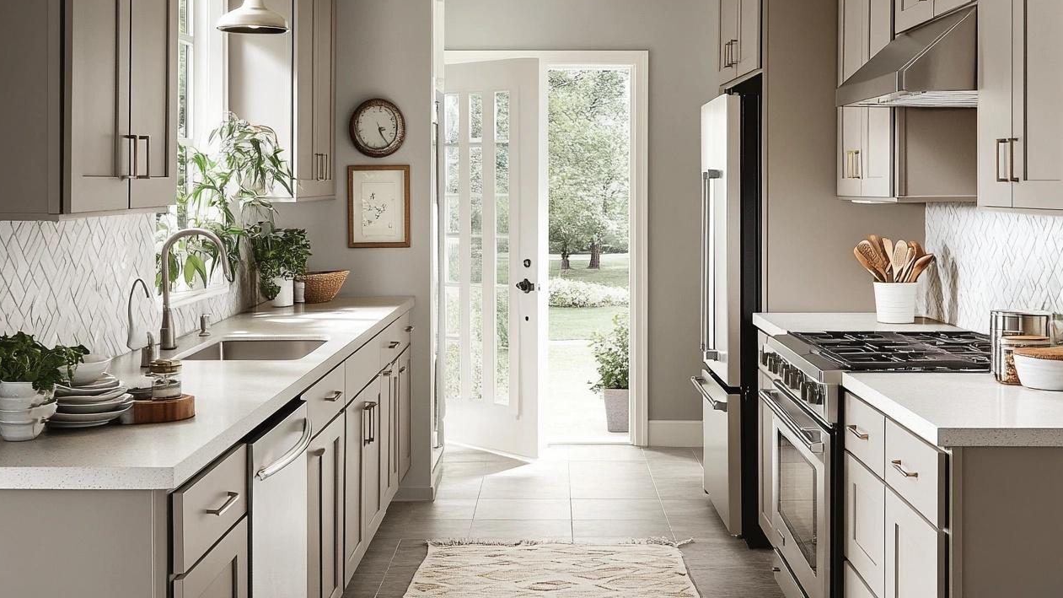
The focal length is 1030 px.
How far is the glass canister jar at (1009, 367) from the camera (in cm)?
275.2
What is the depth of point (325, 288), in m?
4.680
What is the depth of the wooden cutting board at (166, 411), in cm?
227.7
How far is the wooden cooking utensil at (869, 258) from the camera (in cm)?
402.0
